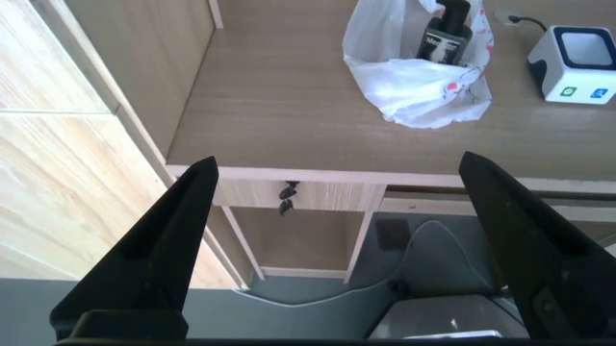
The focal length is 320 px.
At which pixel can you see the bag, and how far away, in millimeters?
(414, 82), 430 millimeters

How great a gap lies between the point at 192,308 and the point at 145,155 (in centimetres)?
79.7

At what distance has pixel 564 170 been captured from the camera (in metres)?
0.44

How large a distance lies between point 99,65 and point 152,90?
0.10 m

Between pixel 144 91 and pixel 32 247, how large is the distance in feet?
2.06

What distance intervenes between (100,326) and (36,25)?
300mm

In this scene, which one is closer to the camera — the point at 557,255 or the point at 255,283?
the point at 557,255

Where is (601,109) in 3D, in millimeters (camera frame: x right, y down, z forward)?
(469, -114, 510)

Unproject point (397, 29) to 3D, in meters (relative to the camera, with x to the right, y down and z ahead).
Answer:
(0.164, -0.282, 0.590)

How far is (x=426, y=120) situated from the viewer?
17.78 inches

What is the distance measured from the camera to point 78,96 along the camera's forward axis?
1.027ft

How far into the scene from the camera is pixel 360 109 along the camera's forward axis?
1.654 feet

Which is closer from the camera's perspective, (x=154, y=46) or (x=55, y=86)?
(x=55, y=86)

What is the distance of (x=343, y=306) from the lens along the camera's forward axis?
102.6cm

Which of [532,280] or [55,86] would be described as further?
[55,86]

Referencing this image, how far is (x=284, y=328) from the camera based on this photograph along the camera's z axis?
99.1cm

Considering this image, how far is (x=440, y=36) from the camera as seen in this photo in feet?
1.49

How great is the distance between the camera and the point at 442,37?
1.493 ft
